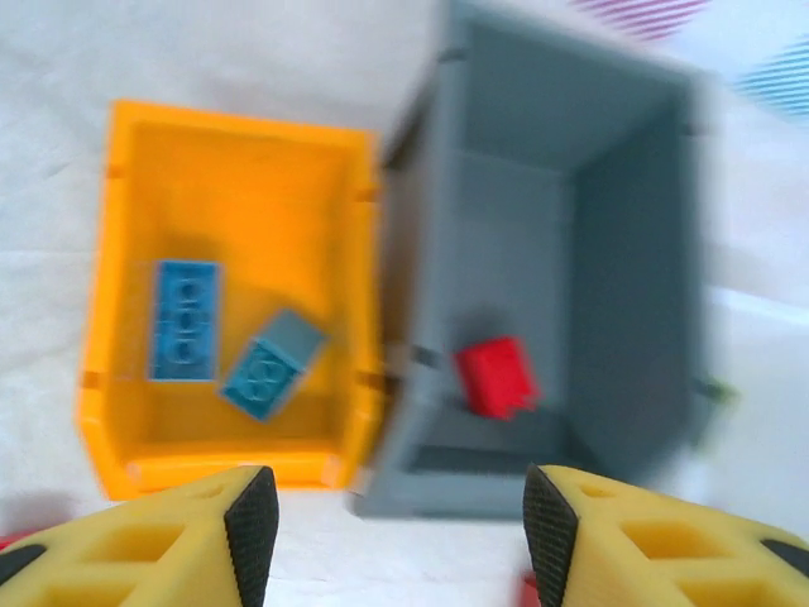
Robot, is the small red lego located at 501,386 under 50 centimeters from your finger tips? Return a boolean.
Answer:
True
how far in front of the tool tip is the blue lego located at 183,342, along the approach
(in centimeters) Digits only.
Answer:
15.3
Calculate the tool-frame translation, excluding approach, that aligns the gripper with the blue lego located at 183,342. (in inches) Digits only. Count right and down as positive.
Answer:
(-4.3, 2.2)
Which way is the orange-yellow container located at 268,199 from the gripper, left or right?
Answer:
left
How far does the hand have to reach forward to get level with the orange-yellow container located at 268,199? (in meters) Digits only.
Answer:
0.228
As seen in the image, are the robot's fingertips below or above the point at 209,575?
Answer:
Above
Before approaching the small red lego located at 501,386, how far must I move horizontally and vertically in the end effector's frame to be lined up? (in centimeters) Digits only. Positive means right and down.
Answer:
(6.0, 9.7)
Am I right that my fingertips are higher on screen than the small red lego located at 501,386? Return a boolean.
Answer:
False
